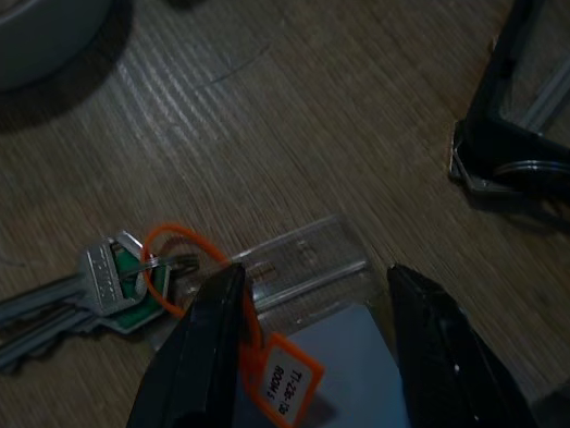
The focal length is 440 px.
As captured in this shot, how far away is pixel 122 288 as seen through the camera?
115 mm

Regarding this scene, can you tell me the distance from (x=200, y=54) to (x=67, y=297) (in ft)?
0.274

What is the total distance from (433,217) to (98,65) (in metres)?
0.114

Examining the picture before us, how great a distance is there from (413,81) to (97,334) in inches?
4.69

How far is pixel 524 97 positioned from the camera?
12.9cm

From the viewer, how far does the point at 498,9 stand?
14.3 centimetres

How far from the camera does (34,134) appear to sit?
0.132 m

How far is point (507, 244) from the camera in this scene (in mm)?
122

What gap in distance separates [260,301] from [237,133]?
51 mm

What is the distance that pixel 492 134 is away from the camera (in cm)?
11.5

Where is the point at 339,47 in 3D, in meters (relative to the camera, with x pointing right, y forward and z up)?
(0.018, 0.140, 0.053)

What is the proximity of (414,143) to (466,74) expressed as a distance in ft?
0.095

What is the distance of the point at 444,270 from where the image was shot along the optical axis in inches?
4.75

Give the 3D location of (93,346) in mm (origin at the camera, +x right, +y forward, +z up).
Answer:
(-51, 115, -36)

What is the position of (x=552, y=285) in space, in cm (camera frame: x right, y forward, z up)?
(7.4, 11.9, -2.0)

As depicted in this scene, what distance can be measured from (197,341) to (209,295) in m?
0.013

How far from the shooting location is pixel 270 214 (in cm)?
12.6

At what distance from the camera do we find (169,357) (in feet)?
0.248
